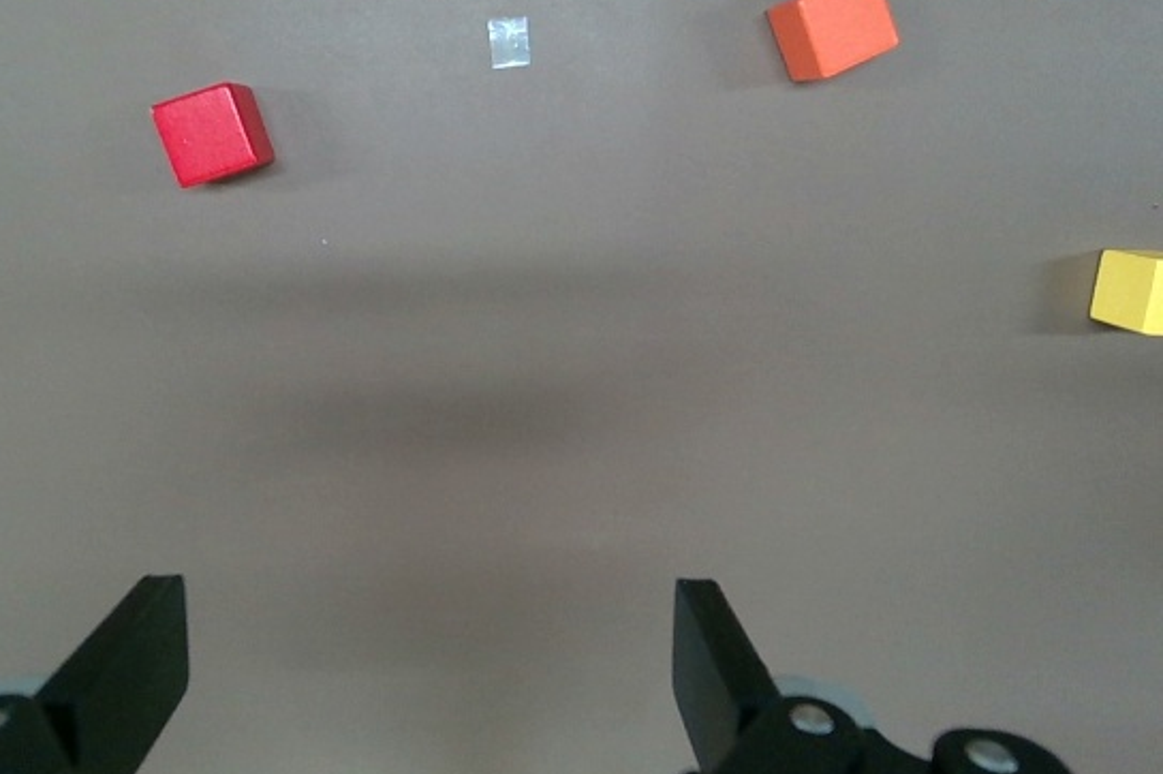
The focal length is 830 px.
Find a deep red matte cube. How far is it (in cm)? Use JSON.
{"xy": [214, 137], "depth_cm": 47.1}
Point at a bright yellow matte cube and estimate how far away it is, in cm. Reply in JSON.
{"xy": [1127, 298], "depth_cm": 54.8}
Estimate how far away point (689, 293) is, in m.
0.557
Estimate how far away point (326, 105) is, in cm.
52.0
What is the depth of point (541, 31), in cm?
51.7
